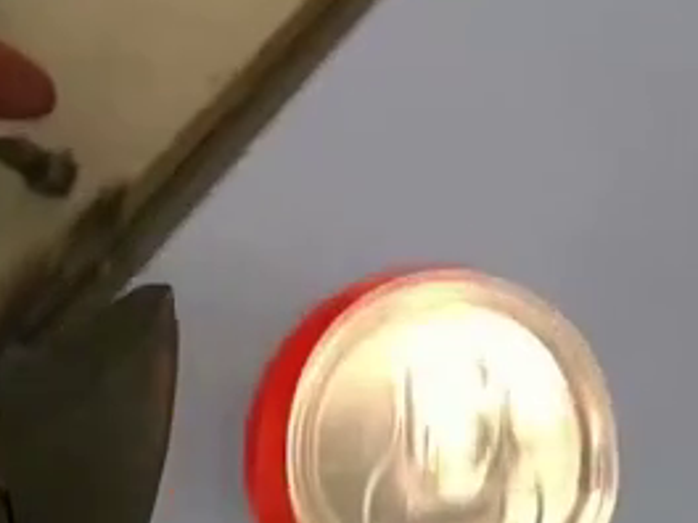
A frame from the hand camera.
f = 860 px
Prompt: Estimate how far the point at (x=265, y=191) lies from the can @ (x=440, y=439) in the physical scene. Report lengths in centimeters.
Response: about 17.4 centimeters

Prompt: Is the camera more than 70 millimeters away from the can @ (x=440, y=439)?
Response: yep

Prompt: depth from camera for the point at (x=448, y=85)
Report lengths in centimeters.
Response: about 32.0 centimeters

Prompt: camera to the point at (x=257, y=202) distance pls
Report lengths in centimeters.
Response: about 29.3 centimeters

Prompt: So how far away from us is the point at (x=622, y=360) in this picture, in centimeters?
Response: about 30.1 centimeters

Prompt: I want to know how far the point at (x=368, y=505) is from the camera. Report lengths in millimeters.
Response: about 132 millimeters

